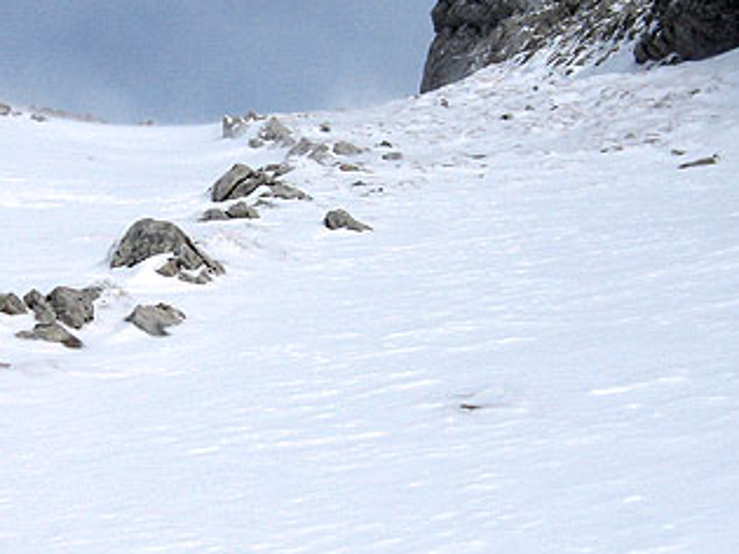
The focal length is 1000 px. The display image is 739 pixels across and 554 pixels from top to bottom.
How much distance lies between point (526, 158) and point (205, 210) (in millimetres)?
11000

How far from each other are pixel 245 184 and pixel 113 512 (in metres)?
16.5

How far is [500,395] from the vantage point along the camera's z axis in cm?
851

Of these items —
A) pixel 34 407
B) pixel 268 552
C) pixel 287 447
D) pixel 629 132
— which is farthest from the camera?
pixel 629 132

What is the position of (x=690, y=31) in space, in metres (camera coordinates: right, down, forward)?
(11.05, -8.69, 37.26)

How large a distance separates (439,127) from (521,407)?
28.1 meters

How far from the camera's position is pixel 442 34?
7187cm

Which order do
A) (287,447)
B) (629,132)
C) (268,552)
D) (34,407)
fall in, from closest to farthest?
(268,552) < (287,447) < (34,407) < (629,132)

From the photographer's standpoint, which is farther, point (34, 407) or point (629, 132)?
point (629, 132)

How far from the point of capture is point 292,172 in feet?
83.0

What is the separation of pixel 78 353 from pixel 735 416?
7.01m

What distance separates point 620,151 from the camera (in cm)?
2662

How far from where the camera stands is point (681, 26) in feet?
123

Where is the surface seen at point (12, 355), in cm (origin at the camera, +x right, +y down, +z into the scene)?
(-399, 91, 1088)

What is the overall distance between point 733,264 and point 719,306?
2127mm

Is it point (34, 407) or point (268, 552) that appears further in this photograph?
point (34, 407)

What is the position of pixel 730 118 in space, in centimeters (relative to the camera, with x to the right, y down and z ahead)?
(909, -415, 2769)

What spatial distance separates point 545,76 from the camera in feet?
145

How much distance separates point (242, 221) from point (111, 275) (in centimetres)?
452

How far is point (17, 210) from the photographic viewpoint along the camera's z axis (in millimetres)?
22360

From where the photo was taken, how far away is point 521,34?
59234 millimetres

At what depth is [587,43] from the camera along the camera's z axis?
46.7m

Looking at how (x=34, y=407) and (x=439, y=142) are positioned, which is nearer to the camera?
(x=34, y=407)
